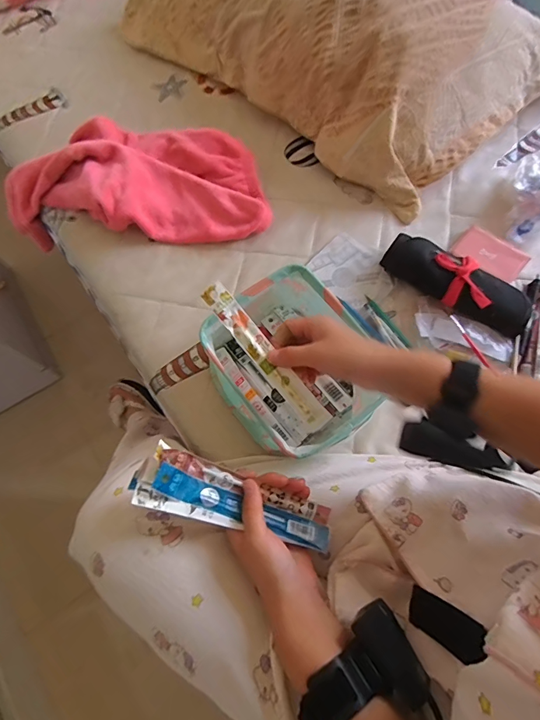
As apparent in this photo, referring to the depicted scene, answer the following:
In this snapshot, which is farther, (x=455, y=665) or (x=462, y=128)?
(x=462, y=128)

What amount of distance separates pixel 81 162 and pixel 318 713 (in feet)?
2.512

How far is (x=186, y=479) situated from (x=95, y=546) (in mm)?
100

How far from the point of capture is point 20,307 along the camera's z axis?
1048mm

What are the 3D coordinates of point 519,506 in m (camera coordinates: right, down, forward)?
(0.233, 0.137, 0.395)

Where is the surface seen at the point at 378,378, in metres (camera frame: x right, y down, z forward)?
(0.097, 0.017, 0.379)

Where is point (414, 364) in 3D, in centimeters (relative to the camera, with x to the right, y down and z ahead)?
(12.4, 0.4, 36.4)

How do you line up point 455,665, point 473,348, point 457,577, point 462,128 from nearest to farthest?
point 455,665, point 457,577, point 473,348, point 462,128

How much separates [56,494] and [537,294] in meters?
1.253

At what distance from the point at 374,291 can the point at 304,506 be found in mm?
357

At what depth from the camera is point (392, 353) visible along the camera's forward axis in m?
0.371

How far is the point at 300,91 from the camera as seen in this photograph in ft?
2.300

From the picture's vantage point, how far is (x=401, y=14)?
635 millimetres

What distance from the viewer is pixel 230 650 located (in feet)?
1.168

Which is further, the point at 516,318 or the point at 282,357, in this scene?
the point at 516,318

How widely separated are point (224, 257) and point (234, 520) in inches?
16.99

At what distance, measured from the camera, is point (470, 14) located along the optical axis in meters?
0.636

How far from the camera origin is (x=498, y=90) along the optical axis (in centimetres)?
66.6

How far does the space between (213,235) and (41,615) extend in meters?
0.871

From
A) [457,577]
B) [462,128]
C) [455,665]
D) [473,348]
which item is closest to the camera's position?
[455,665]

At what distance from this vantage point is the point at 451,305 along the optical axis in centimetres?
60.0

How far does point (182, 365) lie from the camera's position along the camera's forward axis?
0.612 metres

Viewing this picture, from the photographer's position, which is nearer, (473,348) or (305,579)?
(305,579)
